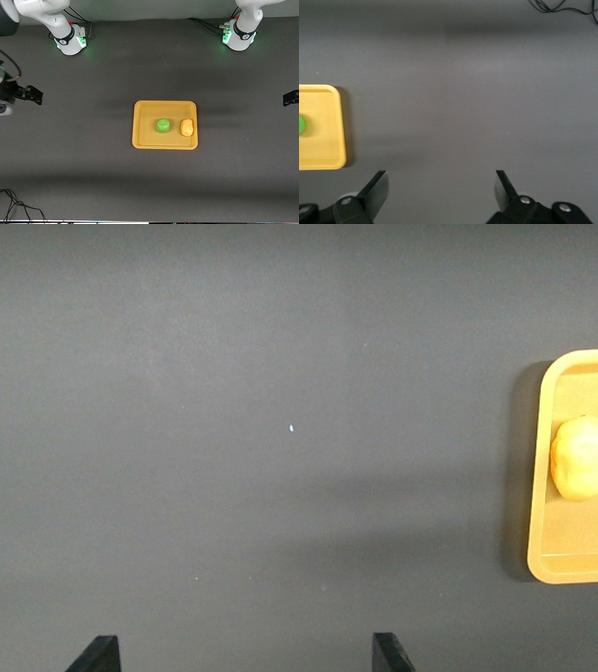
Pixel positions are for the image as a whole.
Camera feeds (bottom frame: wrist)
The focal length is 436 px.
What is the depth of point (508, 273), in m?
0.456
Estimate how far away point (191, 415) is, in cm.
49.8
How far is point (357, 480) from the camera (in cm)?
51.4
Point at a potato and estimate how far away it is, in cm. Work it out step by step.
Pixel: (585, 458)
Opposite edges: (584, 417), (584, 500)
Span in pixels = 500 - 417 = 83 px
Real span ≈ 9.1 cm
Distance = focal length * real span / span in pixels = 436 * 9.1 / 83 = 47.8 cm
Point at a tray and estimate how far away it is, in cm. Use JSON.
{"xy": [541, 560], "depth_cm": 50.8}
